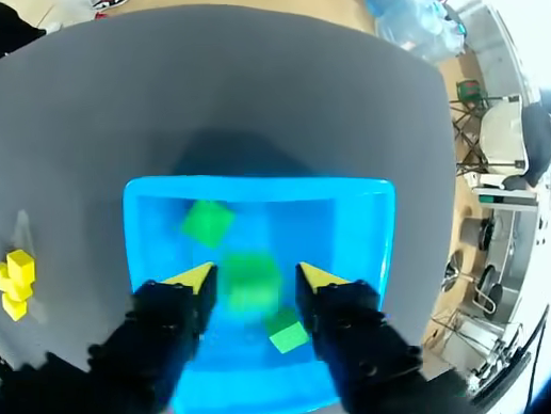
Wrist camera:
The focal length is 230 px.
Q: Relative to the camera, is the point at column 304, row 99 farther off than the point at column 392, row 34?
A: no
Q: Relative to the camera, is the point at column 180, row 268 farther off than the point at column 438, row 200?
A: no
Q: Relative to the camera, is the point at column 398, row 98 farther off than the point at column 223, row 226?
A: yes
Q: For this image, determine the depth of the point at column 84, row 191. Answer in inches. Digits only.
A: 6.0
Q: Any idea how far the point at column 392, row 34 is from the point at column 223, row 226, in inches? Digits only.
A: 54.7
Q: How distant is the point at column 438, row 200 from the point at column 398, row 98, in inches? Digits only.
A: 5.7
